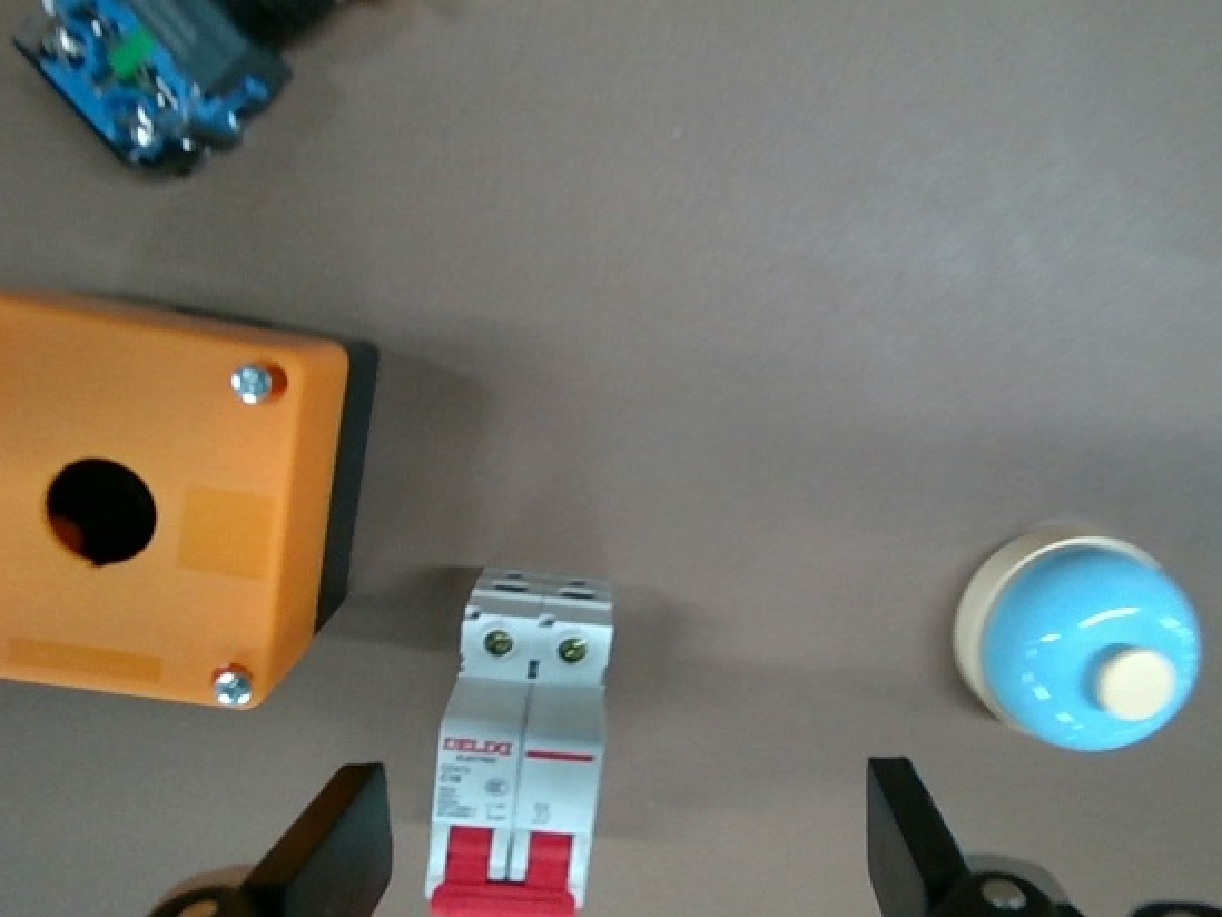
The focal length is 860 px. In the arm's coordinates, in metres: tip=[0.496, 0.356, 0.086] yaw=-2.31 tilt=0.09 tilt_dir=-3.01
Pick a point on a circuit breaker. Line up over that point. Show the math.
Circuit breaker: at (517, 751)
Going straight down, the gripper lands at: (623, 621)
Gap right in the picture ≈ -0.024 m
Gap up in the picture ≈ -0.005 m
Picture right, in the arm's axes = (cos(yaw), sin(yaw)) = (cos(-2.31), sin(-2.31)) = (-0.674, -0.739)
Picture up, in the arm's axes = (-sin(yaw), cos(yaw)) = (0.739, -0.674)
Move = gap right × picture right + gap up × picture up = -0.024 × (-0.674, -0.739) + (-0.005) × (0.739, -0.674) = (0.012, 0.021) m
New position = tip + move = (0.496, 0.356) + (0.012, 0.021) = (0.508, 0.377) m
Length of the move = √(0.012² + 0.021²) = 0.024 m
Lined up before moving (within 0.02 m)? 0.024 ≥ 0.02, so no
